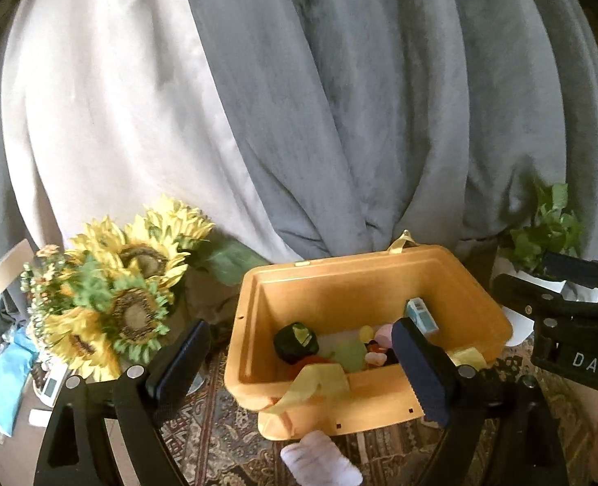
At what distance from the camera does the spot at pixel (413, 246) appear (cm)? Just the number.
34.4

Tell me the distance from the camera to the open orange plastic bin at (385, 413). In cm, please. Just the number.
24.5

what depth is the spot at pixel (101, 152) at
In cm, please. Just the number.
27.2

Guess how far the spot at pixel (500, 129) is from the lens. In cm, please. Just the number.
25.9

